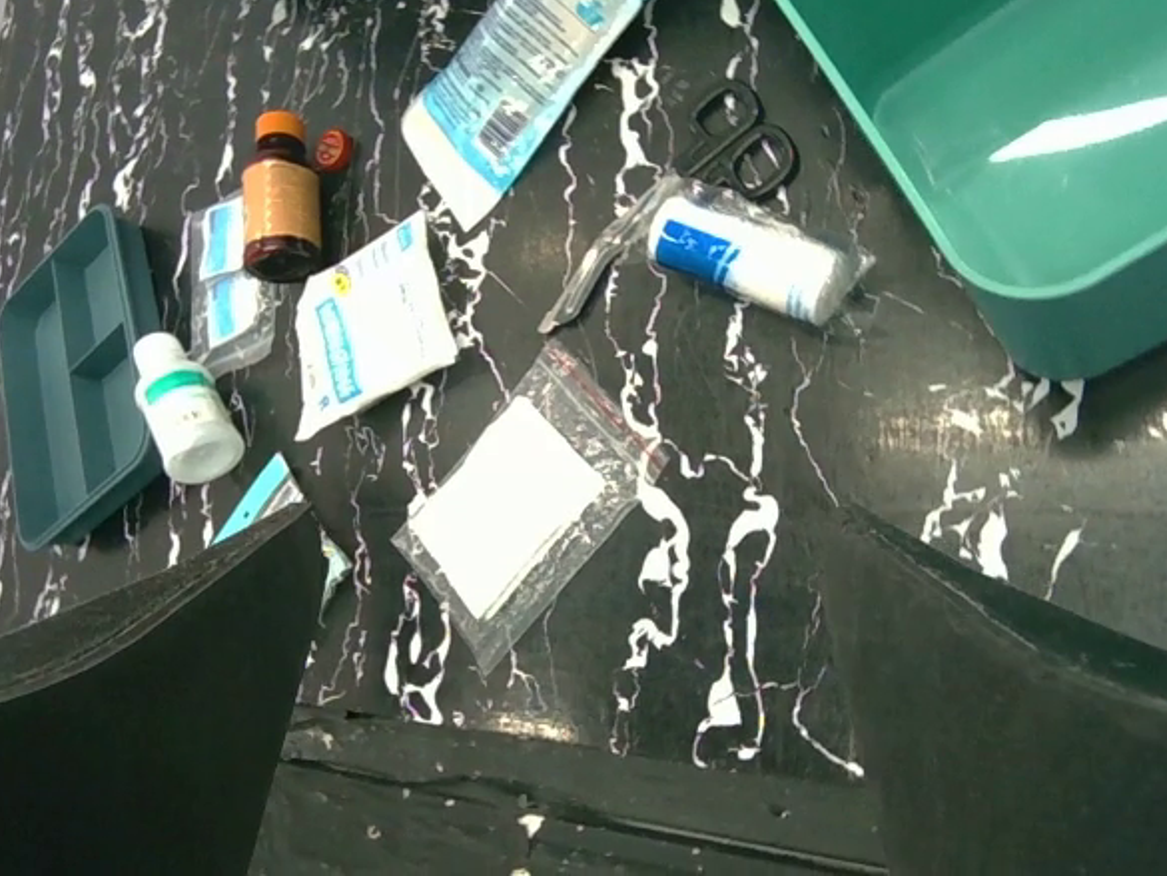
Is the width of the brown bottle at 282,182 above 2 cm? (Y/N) Y
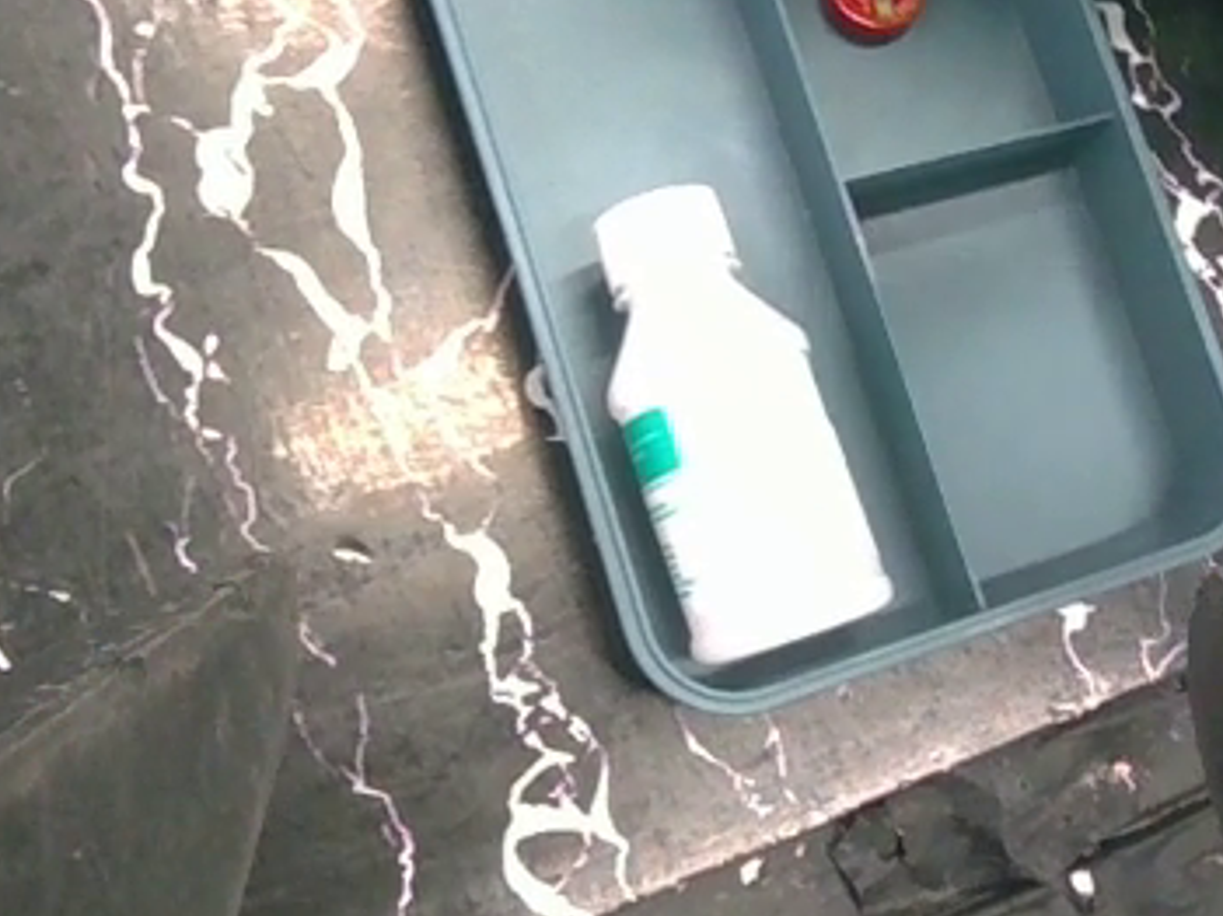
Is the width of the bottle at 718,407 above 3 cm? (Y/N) Y
